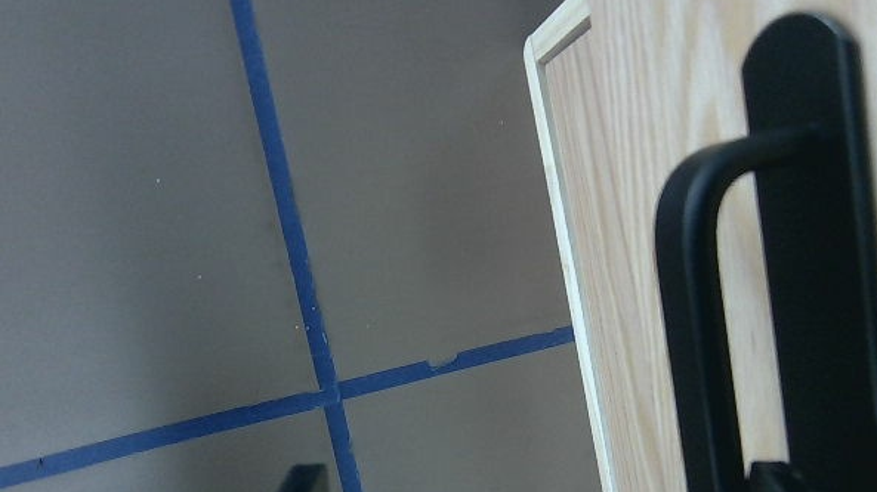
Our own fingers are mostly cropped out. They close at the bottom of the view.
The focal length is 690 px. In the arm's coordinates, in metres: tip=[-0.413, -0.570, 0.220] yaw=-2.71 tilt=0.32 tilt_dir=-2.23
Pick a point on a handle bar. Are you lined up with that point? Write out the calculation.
Handle bar: pixel (695, 408)
Where the gripper would land: (402, 365)
Gap right in the picture ≈ 0.024 m
Gap up in the picture ≈ 0.022 m (as if seen from straight overhead; perspective puts the point's pixel below the landing spot)
Picture right, in the arm's axes = (cos(yaw), sin(yaw)) = (cos(-2.71), sin(-2.71)) = (-0.908, -0.418)
Picture up, in the arm's axes = (-sin(yaw), cos(yaw)) = (0.418, -0.908)
Move = gap right * picture right + gap up * picture up = 0.024 * (-0.908, -0.418) + 0.022 * (0.418, -0.908) = (-0.013, -0.030) m
Target = tip + move = (-0.413, -0.570) + (-0.013, -0.030) = (-0.426, -0.600) m
Distance to move = sqrt((-0.013)^2 + (-0.030)^2) = 0.033 m
Lined up (within 0.02 m)? 0.033 >= 0.02, so no
